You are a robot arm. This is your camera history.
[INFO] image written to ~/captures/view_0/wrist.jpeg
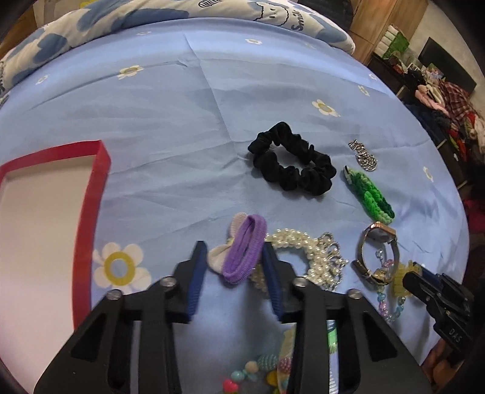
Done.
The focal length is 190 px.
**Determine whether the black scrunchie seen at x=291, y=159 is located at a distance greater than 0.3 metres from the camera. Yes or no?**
no

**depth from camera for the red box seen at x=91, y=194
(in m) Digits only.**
0.112

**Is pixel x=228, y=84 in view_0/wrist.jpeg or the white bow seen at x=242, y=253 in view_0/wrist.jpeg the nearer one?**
white bow seen at x=242, y=253 in view_0/wrist.jpeg

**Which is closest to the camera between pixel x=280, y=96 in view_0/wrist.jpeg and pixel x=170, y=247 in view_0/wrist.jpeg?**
pixel x=170, y=247 in view_0/wrist.jpeg

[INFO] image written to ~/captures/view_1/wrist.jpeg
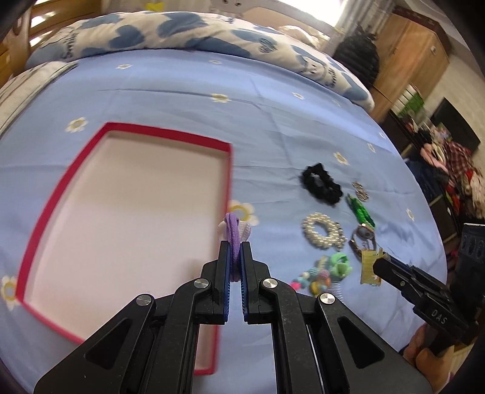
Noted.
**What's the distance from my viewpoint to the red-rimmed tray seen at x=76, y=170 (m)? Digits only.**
0.182

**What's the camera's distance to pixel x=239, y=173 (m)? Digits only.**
0.279

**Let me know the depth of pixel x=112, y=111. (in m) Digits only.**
0.279

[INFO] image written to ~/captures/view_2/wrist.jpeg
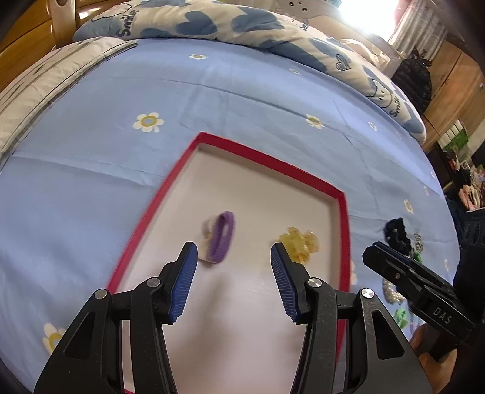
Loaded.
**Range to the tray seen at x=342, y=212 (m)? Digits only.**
0.219

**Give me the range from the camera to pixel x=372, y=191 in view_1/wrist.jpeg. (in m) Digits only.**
0.385

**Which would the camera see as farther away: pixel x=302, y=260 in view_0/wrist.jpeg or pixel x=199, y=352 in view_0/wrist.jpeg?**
pixel x=302, y=260 in view_0/wrist.jpeg

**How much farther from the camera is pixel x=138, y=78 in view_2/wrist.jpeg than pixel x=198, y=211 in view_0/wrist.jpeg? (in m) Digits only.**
0.152

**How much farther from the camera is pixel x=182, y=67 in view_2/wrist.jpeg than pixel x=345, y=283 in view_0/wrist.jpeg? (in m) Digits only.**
0.213

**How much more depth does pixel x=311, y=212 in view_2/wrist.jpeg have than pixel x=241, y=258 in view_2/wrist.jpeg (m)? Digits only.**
0.053

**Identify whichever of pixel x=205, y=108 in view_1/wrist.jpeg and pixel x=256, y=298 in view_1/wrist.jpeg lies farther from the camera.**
pixel x=205, y=108 in view_1/wrist.jpeg

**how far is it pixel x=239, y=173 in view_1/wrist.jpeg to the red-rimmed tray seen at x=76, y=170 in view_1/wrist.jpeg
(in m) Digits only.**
0.239

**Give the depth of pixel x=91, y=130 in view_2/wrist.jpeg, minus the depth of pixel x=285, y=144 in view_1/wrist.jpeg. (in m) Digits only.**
-0.148

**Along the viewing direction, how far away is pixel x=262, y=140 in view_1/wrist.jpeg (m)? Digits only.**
0.341

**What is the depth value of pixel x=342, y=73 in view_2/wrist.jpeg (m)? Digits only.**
0.543

